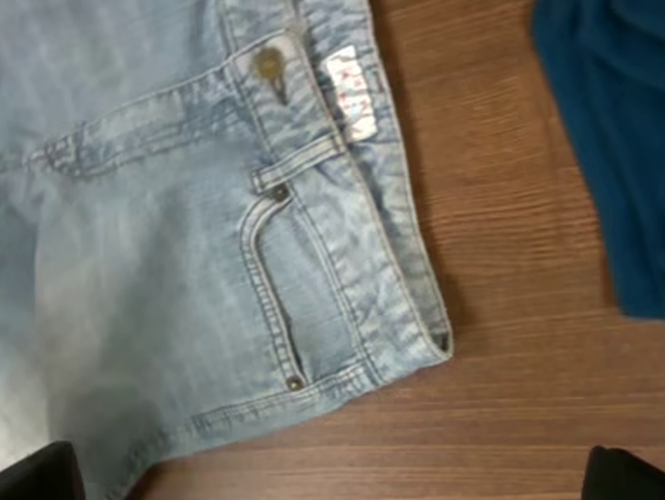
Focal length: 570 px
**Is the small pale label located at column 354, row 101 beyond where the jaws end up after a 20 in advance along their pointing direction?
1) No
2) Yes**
1

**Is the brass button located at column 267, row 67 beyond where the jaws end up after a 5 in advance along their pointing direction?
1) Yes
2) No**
1

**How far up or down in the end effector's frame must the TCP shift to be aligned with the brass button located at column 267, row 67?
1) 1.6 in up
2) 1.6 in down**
1

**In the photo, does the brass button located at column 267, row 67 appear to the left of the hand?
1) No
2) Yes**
2

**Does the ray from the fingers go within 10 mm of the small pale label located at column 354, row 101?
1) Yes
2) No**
2

